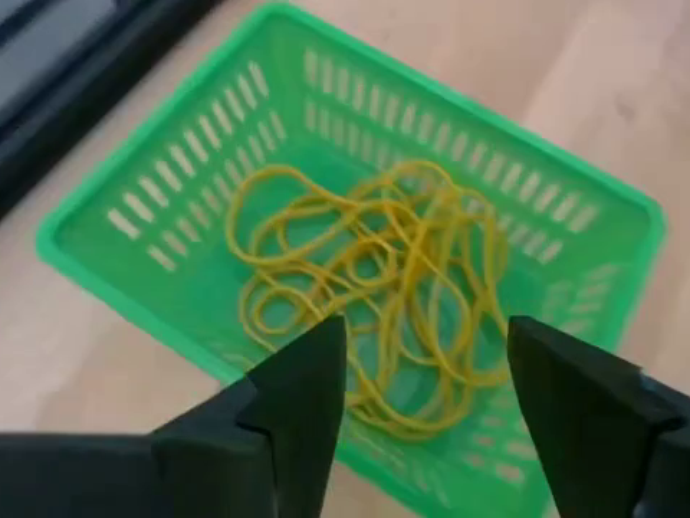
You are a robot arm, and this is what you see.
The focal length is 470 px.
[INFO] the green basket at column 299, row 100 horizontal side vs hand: Left
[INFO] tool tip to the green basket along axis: 9.6 cm
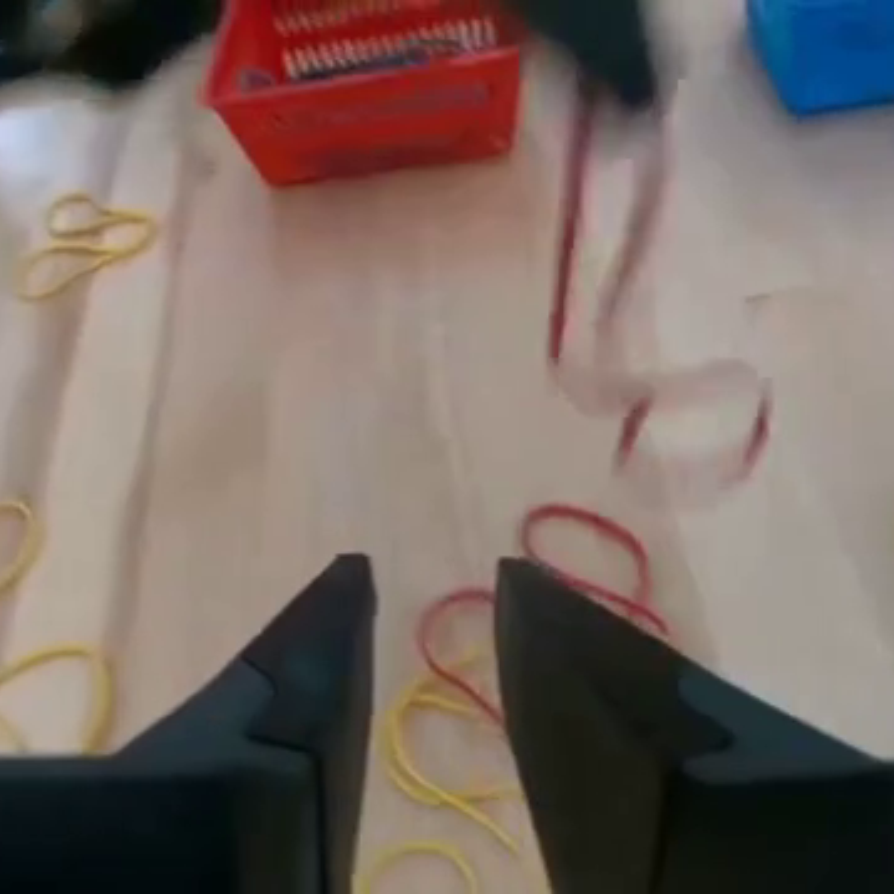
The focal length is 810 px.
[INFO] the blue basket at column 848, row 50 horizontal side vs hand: Right
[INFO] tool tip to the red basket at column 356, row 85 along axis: 28.7 cm
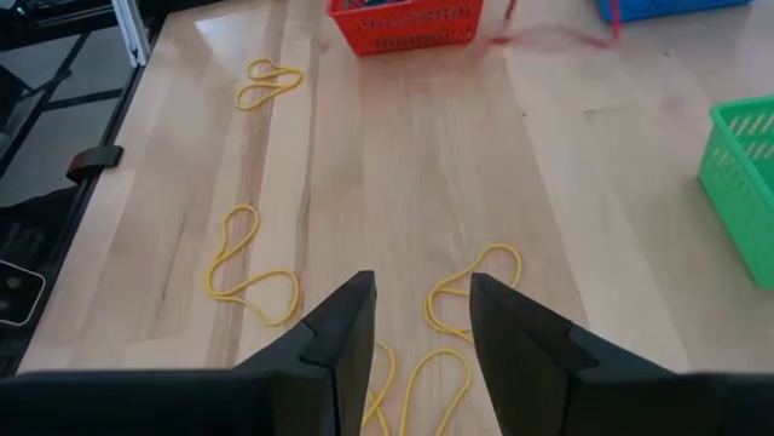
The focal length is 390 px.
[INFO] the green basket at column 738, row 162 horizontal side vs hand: Right
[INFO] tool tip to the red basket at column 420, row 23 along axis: 32.0 cm
